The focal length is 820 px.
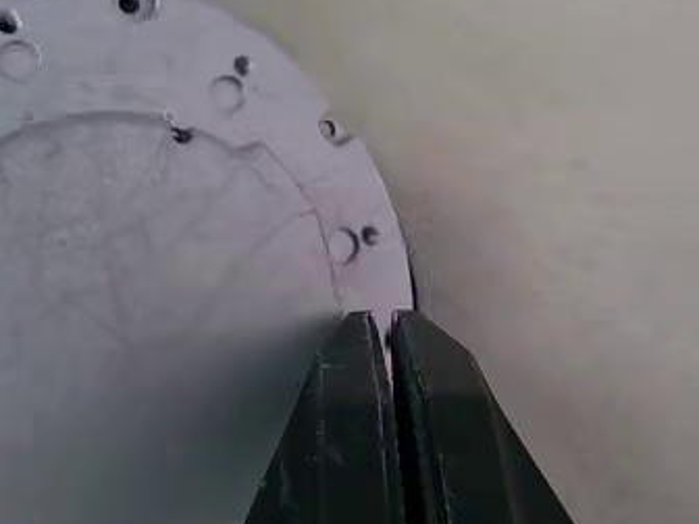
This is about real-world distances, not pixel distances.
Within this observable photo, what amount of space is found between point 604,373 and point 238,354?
76 mm

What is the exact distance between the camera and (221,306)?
98mm

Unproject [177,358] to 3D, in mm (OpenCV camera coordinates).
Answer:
(-20, 11, 95)

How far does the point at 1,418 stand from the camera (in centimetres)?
8.7

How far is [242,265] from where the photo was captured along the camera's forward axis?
100mm

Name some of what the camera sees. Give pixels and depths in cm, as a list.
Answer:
- flat silver lid (28, 369): 8.8 cm

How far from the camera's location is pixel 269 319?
10.0 centimetres

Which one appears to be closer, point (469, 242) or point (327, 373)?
point (327, 373)

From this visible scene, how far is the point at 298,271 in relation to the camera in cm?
10.2

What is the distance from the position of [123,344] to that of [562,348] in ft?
0.284

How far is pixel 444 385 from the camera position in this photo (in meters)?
0.081

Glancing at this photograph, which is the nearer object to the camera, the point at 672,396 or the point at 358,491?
the point at 358,491

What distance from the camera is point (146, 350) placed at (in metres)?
0.094

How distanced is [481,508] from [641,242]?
10.4 centimetres

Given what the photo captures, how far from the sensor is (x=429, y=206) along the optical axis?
17.0 centimetres

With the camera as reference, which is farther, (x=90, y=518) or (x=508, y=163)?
(x=508, y=163)

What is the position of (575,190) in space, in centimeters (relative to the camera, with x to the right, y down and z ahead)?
(4.5, -1.5, 16.7)
